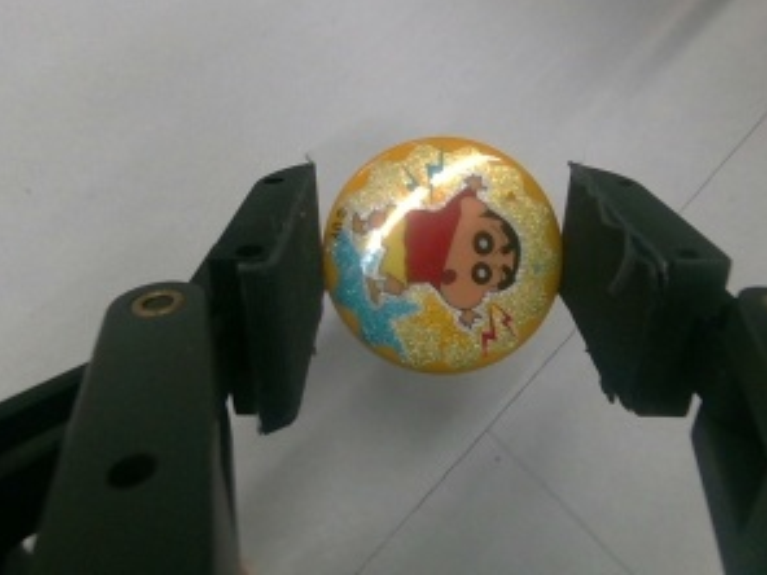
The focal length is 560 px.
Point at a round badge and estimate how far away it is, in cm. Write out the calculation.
Location: (439, 231)
Opposite edges: (325, 255), (558, 255)
Size in pixels = 558 - 325 = 233 px
True size ~ 3.9 cm
Distance from the camera = focal length * true size / size in pixels = 560 * 3.9 / 233 = 9.4 cm
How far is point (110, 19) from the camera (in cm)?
15.6
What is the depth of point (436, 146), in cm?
9.6
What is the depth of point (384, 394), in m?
0.133
